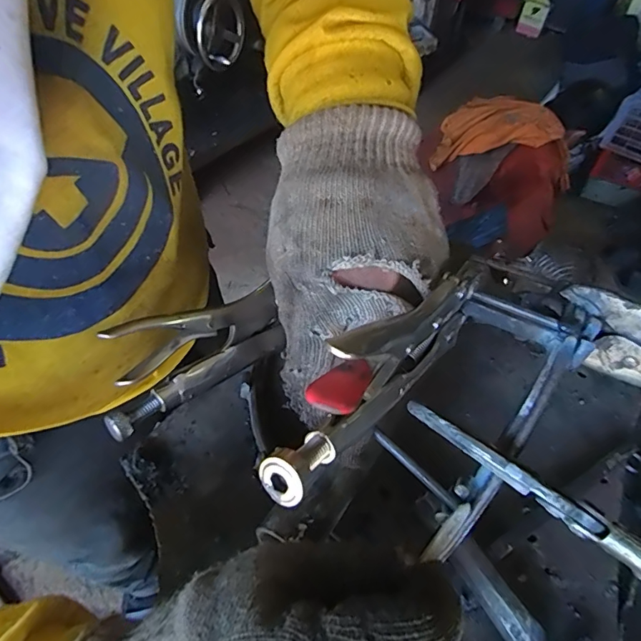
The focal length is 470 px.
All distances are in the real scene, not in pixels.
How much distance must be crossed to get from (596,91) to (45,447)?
5.600 ft

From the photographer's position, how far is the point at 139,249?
25.4 cm

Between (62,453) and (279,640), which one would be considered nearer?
(279,640)

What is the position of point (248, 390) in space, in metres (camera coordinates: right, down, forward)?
(-0.050, 0.049, 0.326)

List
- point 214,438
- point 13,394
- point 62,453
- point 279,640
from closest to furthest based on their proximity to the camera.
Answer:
point 279,640 < point 13,394 < point 214,438 < point 62,453

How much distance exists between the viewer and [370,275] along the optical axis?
0.206 m

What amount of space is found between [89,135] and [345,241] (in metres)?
0.119

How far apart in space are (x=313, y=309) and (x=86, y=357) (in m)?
0.149

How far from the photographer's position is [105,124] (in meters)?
0.207

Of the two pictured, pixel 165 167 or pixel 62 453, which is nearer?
pixel 165 167

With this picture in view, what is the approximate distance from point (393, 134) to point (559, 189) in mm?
1479

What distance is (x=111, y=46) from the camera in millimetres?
195

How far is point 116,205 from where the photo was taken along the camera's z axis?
22.9cm

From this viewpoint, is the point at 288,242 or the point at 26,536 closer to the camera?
the point at 288,242

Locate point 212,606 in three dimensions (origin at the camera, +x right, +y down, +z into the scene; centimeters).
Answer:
(-3.7, 9.6, 15.7)

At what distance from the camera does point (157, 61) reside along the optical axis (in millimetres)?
212

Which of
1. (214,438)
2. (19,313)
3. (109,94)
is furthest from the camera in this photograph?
(214,438)

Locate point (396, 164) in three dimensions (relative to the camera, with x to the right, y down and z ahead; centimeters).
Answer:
(3.7, -7.6, 22.5)

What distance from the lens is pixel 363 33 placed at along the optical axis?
0.729 ft

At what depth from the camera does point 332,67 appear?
22.7 cm

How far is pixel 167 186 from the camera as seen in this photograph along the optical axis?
254mm

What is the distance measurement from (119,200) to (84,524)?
1.232ft

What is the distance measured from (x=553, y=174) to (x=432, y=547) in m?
1.488
